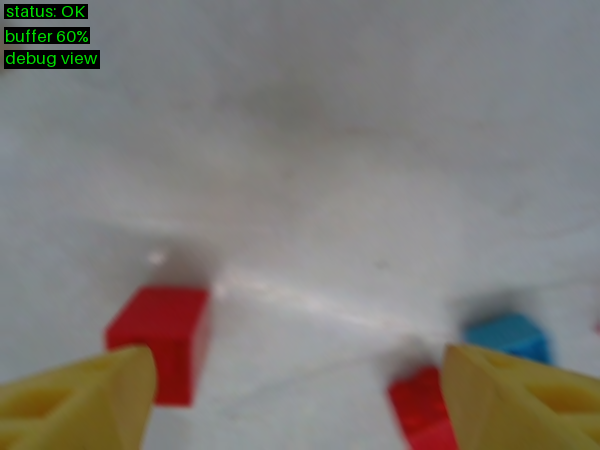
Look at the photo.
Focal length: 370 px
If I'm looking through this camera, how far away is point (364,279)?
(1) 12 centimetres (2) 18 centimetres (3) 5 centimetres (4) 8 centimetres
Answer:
(2)
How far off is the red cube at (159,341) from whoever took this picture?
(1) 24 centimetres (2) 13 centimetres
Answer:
(2)
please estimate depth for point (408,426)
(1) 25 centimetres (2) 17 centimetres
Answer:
(2)
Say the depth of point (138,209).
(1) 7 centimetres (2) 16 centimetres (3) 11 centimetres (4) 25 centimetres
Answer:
(2)
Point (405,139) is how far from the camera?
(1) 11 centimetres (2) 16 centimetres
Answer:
(2)
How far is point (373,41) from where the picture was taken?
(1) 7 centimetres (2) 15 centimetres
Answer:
(2)
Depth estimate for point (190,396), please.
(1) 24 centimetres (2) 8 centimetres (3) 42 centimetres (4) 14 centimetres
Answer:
(4)
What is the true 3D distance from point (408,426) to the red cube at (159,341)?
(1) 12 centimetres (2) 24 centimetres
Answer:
(1)
